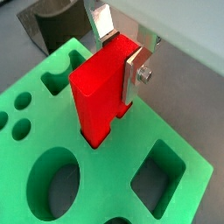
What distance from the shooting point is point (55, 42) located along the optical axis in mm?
251

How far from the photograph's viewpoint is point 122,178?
0.436ft

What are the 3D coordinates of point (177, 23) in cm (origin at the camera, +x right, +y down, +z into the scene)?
(3.1, -3.1, 6.2)

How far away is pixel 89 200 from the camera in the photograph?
0.125 m

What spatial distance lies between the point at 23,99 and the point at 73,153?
97 millimetres

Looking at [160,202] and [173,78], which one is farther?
[173,78]

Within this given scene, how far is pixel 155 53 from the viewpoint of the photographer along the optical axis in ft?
0.892

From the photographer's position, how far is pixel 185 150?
0.468ft

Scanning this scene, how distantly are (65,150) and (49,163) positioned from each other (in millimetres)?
27

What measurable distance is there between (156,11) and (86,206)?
0.124m

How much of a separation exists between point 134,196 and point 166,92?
156mm

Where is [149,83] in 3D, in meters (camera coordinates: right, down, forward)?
(0.070, -0.039, 0.241)

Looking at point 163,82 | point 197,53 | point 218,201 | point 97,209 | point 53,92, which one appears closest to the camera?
point 197,53

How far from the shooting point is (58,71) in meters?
0.191

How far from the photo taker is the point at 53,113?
0.533 ft

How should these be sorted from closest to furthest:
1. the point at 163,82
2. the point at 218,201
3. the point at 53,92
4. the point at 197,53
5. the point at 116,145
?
the point at 197,53
the point at 116,145
the point at 218,201
the point at 53,92
the point at 163,82

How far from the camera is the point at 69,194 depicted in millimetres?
171

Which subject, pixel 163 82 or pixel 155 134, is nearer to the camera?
pixel 155 134

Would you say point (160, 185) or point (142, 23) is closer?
point (142, 23)

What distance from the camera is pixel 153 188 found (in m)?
0.172

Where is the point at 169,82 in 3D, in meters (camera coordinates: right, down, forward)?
(0.106, -0.040, 0.242)

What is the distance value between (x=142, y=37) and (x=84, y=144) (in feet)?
0.315

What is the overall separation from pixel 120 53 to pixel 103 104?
3.8 centimetres
